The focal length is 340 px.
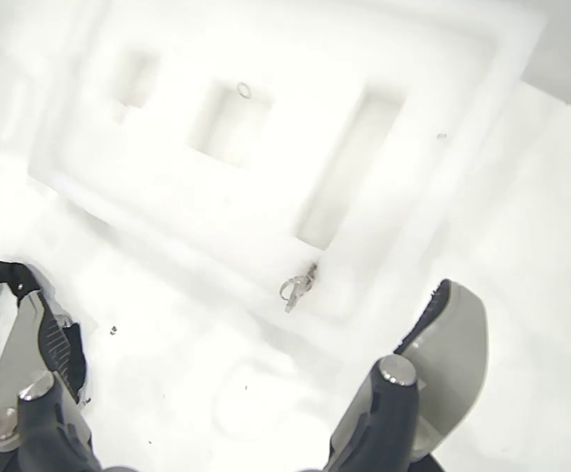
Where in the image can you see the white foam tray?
(421,57)

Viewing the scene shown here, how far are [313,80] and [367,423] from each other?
0.652 feet

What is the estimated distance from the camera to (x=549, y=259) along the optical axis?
8.12 inches

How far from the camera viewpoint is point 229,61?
0.763 ft

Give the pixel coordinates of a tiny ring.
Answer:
[245, 88]

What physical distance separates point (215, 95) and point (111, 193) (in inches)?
4.23

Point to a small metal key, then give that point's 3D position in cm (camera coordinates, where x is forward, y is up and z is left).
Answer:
(297, 285), at (20.8, -2.9, -0.7)

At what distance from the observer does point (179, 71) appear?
244mm

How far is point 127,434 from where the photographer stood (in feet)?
0.892

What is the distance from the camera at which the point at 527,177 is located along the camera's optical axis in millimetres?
211

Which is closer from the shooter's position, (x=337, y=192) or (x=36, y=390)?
(x=36, y=390)

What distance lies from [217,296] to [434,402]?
196 millimetres

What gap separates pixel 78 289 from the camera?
294mm

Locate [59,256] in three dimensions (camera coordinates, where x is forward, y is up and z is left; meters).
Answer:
(0.302, -0.017, 0.224)

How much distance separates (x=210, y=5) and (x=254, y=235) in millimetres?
162

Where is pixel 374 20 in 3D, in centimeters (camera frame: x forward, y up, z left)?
(20.3, 12.1, -4.9)

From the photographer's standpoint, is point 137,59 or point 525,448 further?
point 137,59

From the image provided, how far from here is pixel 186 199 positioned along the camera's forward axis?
234 mm

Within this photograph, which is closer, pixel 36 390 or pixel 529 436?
pixel 36 390

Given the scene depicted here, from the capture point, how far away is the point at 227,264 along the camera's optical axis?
0.218 metres
